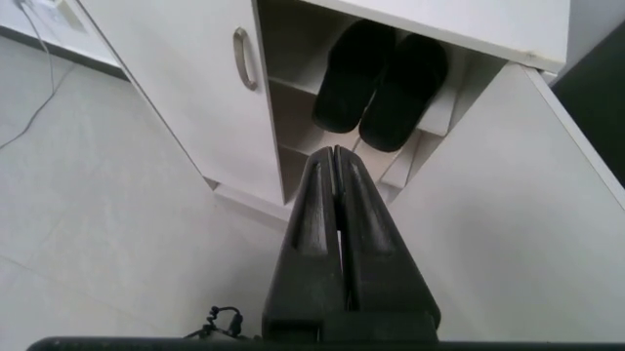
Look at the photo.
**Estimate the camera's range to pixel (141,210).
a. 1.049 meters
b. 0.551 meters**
a

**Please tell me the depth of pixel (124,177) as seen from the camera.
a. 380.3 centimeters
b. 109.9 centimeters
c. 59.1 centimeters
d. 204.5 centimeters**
b

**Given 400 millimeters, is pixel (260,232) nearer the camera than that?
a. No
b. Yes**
a

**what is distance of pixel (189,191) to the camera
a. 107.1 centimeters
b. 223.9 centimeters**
a

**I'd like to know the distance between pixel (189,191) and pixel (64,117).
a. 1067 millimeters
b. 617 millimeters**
b

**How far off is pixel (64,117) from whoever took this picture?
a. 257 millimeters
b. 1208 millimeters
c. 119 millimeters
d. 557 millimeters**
b

